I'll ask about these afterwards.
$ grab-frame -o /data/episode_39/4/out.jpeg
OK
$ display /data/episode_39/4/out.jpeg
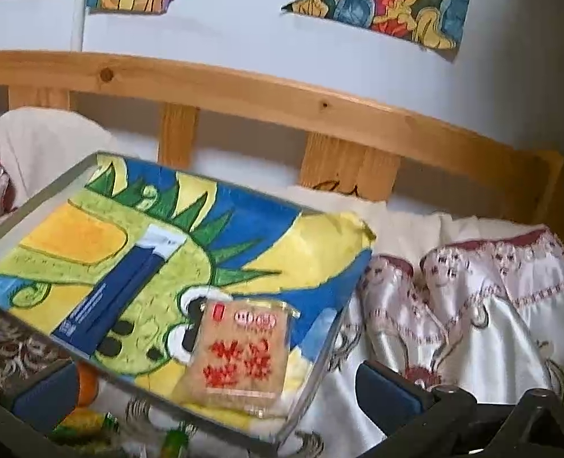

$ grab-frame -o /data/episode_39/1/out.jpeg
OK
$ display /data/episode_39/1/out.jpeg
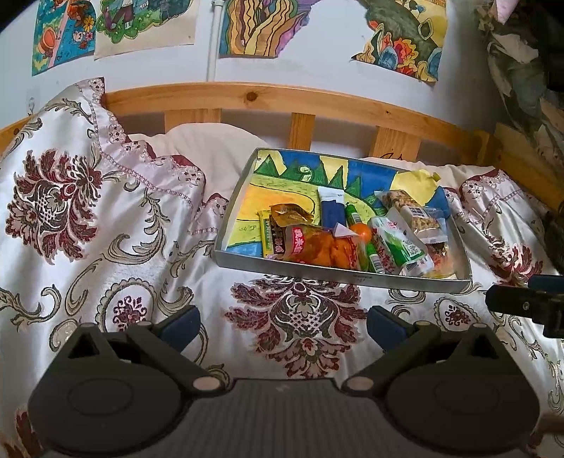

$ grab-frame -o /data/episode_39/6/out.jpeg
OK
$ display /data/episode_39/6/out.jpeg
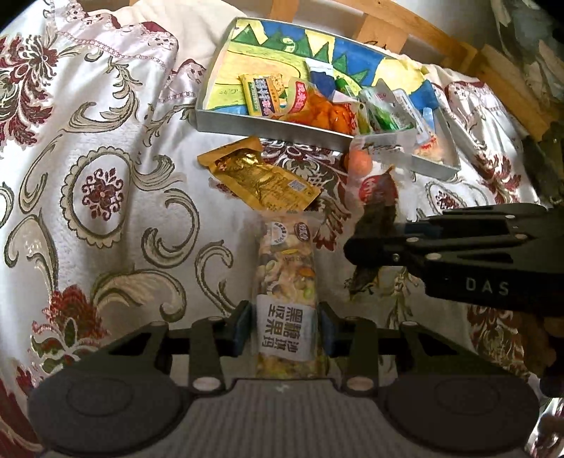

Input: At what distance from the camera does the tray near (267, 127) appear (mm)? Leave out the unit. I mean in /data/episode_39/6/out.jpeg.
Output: 257
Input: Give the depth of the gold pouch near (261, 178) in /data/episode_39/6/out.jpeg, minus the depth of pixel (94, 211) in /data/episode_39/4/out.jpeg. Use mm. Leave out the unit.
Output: -241
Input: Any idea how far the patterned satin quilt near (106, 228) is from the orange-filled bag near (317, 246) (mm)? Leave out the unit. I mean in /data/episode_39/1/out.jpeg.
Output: 273
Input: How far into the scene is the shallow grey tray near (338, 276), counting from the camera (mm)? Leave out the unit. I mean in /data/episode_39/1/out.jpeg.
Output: 317
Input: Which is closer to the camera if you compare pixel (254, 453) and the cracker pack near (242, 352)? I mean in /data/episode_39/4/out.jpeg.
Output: pixel (254, 453)
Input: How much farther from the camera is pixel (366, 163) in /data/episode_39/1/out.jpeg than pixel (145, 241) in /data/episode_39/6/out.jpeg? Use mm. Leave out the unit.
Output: 282
